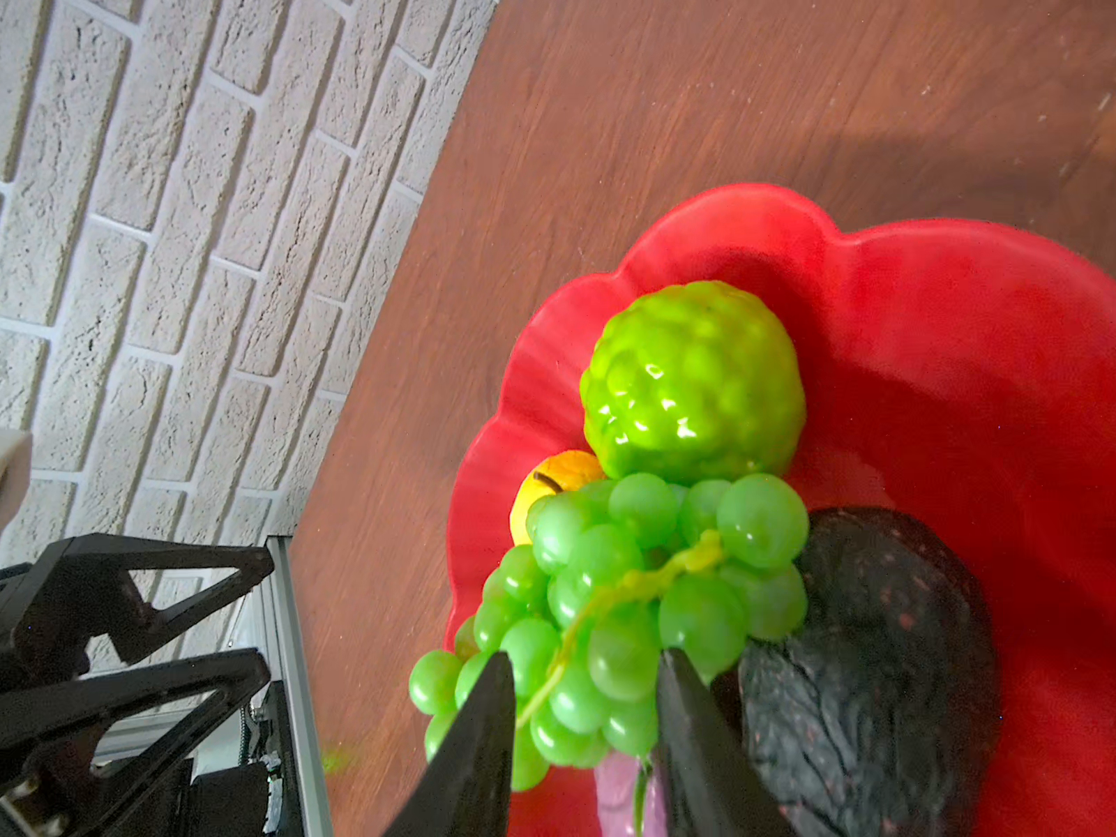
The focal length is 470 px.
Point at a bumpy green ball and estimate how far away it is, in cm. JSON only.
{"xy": [689, 381], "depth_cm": 14.0}
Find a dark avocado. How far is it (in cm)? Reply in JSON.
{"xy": [870, 699], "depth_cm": 10.4}
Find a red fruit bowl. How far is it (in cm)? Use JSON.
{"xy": [996, 408], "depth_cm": 12.2}
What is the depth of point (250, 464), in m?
0.611
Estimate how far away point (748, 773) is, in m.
0.063
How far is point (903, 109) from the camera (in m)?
0.182
